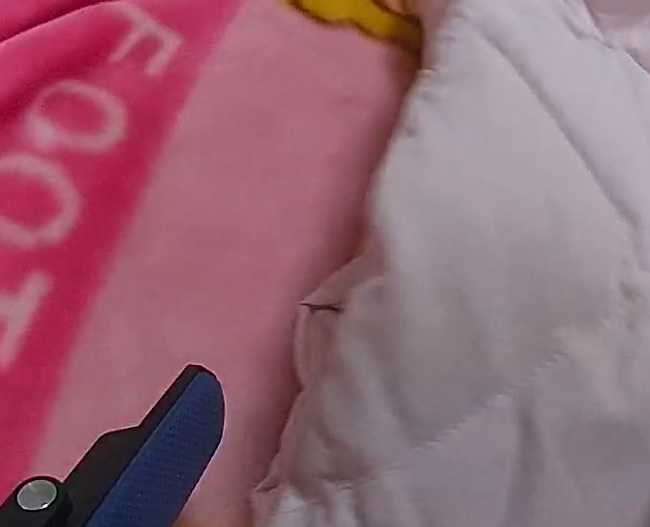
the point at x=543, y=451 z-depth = 107 mm
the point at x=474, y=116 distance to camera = 127 mm
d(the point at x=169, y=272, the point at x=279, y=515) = 90 mm
